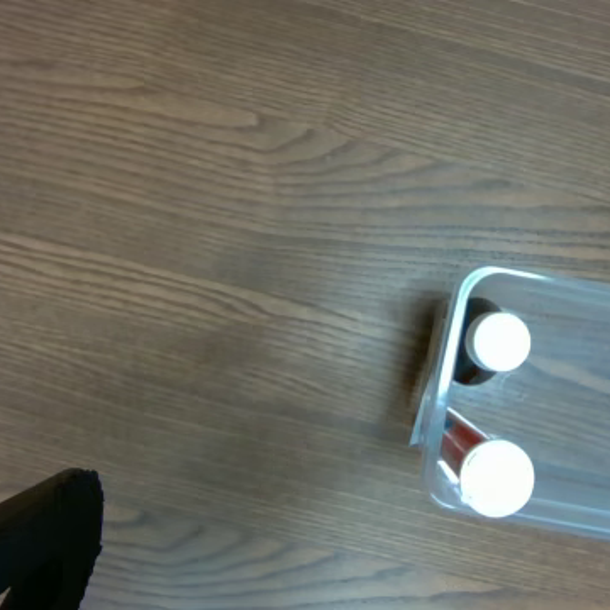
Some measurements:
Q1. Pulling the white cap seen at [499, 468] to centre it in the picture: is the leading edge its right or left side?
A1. left

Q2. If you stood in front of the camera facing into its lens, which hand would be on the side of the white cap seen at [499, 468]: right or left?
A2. left

